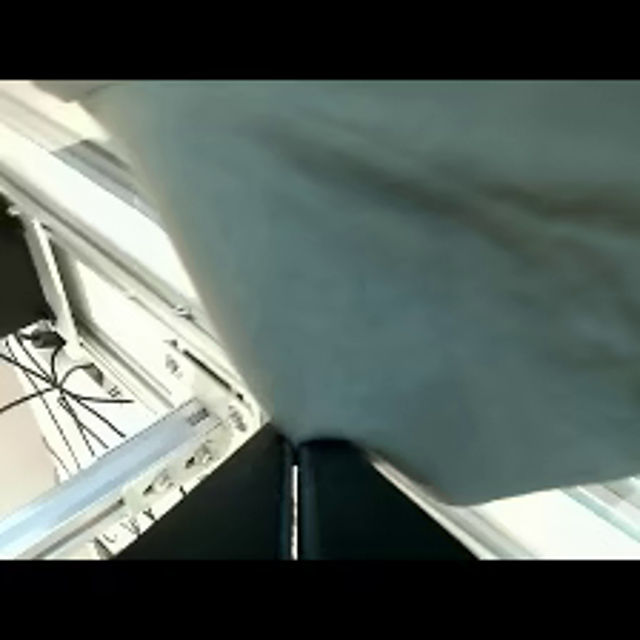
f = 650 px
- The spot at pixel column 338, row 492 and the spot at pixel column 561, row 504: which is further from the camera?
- the spot at pixel column 561, row 504
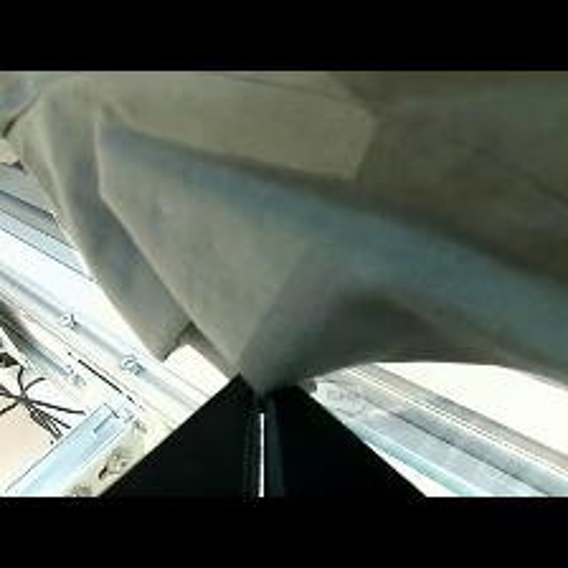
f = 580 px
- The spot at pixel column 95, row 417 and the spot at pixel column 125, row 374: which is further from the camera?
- the spot at pixel column 95, row 417
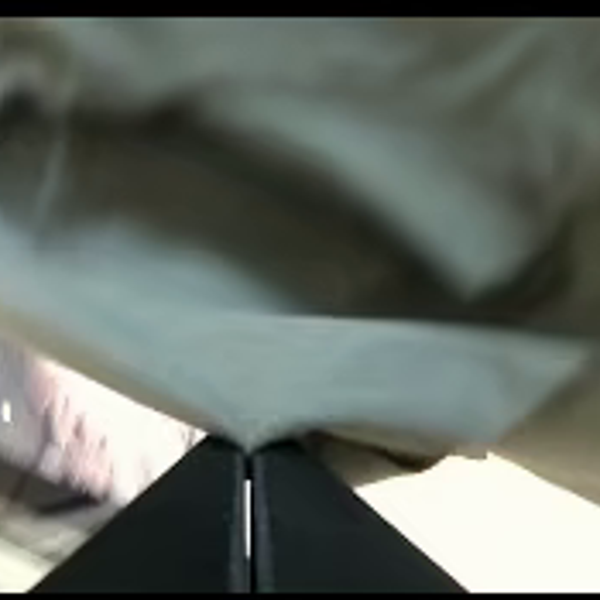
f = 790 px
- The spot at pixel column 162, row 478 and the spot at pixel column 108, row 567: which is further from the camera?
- the spot at pixel column 162, row 478
